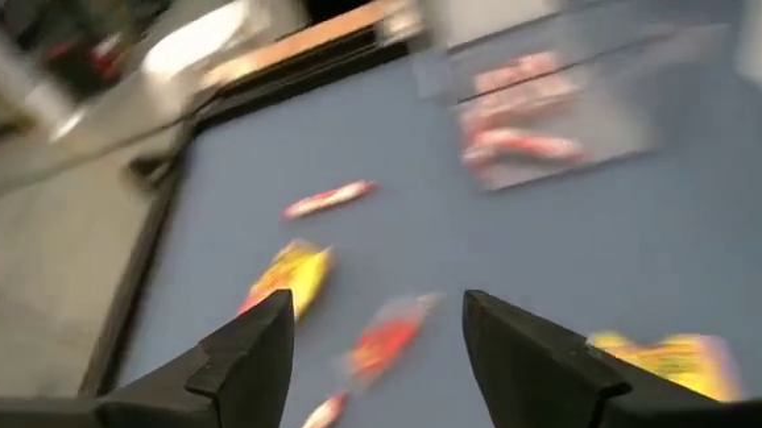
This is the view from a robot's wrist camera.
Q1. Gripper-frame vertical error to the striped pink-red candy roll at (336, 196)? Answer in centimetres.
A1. 4.0 cm down

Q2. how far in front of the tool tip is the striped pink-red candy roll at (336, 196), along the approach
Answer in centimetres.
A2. 28.4 cm

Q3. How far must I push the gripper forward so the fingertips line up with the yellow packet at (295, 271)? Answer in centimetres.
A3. 21.3 cm

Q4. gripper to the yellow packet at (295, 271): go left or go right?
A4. left

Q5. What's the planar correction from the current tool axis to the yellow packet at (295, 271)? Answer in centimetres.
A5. 5.0 cm to the left and 8.3 cm down

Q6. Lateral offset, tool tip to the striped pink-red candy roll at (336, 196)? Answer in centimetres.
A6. 1.9 cm to the left

